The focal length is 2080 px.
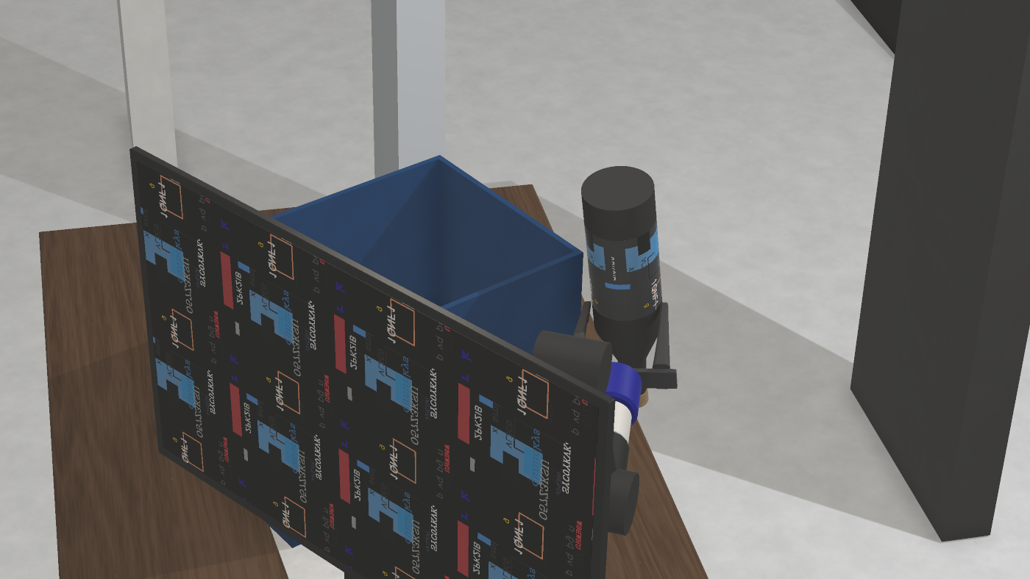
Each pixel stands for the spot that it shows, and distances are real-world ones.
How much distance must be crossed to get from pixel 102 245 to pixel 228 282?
2.718 feet

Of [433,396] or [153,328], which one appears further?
[153,328]

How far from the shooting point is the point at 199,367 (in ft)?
6.38

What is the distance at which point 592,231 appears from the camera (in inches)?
84.94

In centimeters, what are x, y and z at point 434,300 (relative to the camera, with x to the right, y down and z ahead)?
(-9.7, 1.4, 249.1)

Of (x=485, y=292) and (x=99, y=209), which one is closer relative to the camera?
(x=485, y=292)

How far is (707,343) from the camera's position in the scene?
13.093 feet

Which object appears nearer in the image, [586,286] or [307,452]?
[307,452]

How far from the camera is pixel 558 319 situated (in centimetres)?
225.1

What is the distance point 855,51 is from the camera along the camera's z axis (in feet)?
16.52

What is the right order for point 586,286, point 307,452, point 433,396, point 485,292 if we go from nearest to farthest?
point 433,396, point 307,452, point 485,292, point 586,286

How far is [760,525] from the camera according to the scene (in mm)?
3540

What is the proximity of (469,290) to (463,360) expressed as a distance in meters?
0.77

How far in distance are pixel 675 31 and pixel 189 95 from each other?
120.2 centimetres

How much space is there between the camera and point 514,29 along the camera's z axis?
5.10 metres

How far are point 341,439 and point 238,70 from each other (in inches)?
124.89

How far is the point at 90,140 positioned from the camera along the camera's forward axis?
4.60 m

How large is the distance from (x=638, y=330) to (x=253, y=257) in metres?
0.56

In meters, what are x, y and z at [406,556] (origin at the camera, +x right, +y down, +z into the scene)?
(-0.096, 0.236, 1.836)

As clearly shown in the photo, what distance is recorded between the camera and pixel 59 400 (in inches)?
92.77

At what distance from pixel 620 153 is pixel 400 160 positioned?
2.883 ft

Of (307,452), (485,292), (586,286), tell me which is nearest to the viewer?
(307,452)

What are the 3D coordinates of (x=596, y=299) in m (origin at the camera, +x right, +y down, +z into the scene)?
(0.087, 0.011, 2.222)
